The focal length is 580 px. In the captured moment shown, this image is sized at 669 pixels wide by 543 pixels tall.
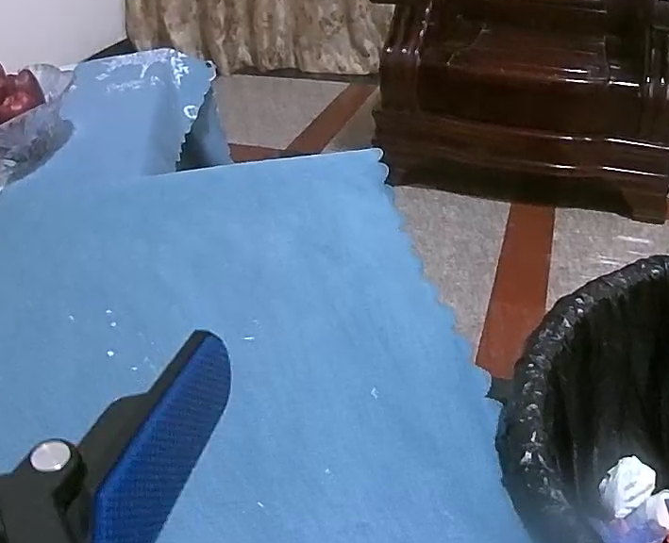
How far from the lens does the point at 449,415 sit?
1.259ft

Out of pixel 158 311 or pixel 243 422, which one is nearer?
pixel 243 422

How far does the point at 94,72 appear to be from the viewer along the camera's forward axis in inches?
40.43

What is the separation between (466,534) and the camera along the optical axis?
0.31 m

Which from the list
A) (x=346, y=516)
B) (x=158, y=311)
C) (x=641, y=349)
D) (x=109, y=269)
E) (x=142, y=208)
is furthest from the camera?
(x=142, y=208)

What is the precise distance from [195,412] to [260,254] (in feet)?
1.47

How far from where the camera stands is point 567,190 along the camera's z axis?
1480 mm

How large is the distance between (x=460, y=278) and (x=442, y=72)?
1.674 feet

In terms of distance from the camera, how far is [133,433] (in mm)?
80

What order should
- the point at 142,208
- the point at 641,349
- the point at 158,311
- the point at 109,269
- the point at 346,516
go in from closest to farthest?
the point at 346,516
the point at 641,349
the point at 158,311
the point at 109,269
the point at 142,208

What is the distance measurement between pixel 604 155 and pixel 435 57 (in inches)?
19.34

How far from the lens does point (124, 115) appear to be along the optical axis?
0.85 meters

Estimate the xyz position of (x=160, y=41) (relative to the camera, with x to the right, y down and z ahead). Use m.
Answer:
(-0.855, -1.031, 2.495)

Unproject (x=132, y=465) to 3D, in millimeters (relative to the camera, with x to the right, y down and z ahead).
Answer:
(-29, 28, 76)

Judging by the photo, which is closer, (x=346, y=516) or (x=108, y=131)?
(x=346, y=516)

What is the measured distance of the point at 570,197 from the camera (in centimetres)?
146.1

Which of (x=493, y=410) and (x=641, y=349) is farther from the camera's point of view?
(x=641, y=349)

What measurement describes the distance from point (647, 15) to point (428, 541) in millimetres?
1267

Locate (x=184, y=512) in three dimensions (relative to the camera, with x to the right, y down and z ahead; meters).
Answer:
(-0.100, 0.154, 0.340)

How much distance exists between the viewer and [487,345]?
108.9 cm

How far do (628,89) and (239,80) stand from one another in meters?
1.65

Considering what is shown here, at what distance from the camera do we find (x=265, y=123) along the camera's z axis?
1987 millimetres

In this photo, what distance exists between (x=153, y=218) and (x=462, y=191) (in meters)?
1.08
